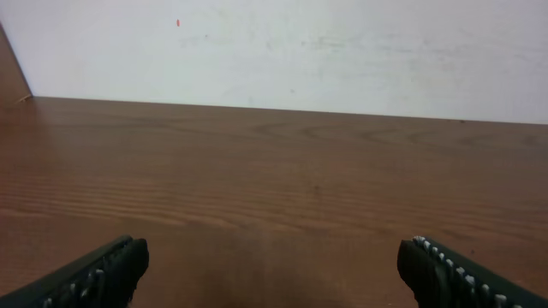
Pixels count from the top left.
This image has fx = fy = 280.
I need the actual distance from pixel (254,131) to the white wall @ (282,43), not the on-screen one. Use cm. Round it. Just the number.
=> 18
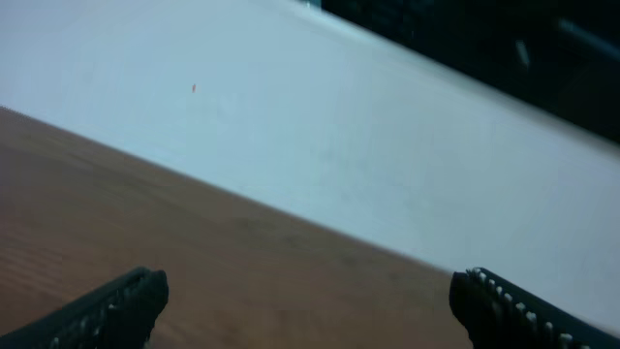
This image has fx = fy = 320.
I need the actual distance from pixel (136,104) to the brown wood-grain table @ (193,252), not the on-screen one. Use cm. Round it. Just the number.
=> 32
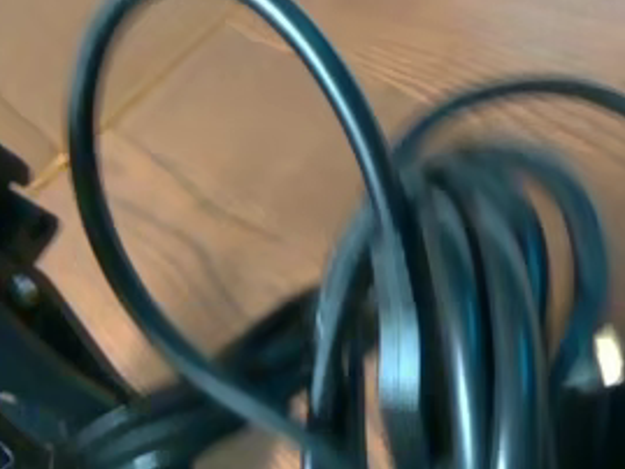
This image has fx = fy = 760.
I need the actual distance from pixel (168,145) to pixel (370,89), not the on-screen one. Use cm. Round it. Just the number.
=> 26
